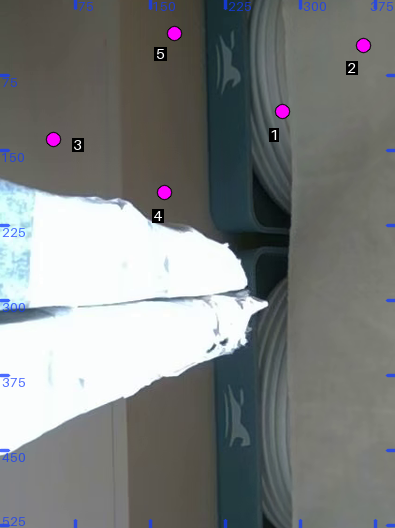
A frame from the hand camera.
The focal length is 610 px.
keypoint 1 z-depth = 42 cm
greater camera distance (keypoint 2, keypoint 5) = Keypoint 5
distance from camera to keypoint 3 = 43 cm
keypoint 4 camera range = 42 cm
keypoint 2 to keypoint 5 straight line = 14 cm
